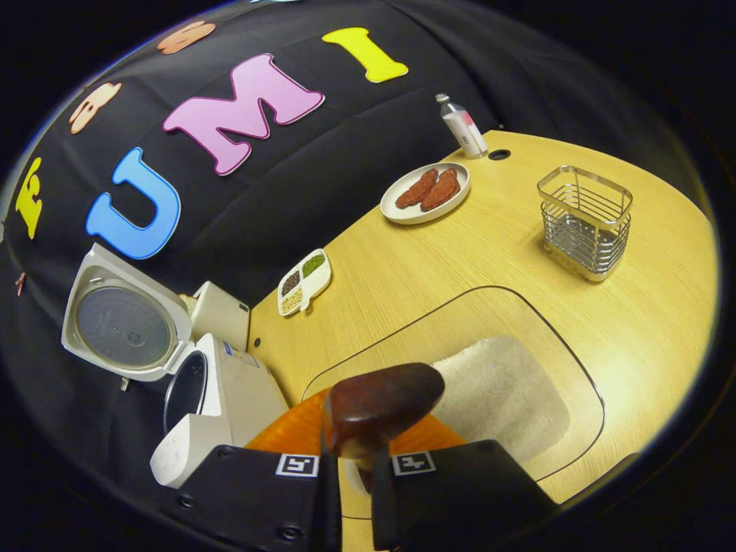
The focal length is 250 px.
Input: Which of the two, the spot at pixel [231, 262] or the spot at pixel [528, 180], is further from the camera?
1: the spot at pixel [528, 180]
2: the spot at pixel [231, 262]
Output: 2
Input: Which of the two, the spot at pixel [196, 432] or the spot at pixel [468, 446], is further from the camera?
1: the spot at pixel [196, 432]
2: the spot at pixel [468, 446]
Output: 1
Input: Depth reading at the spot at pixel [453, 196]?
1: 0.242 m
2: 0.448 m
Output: 2
